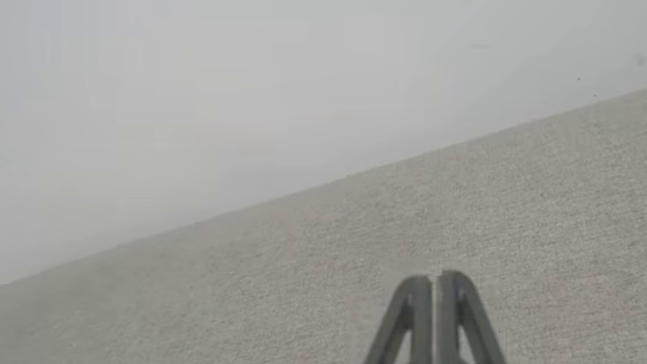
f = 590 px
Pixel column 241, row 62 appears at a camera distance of 62.8 cm.
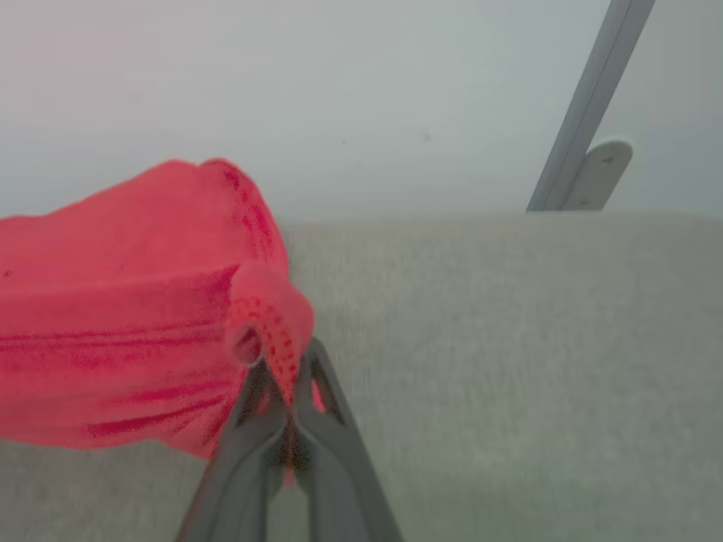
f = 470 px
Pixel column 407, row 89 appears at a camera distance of 36.5 cm.
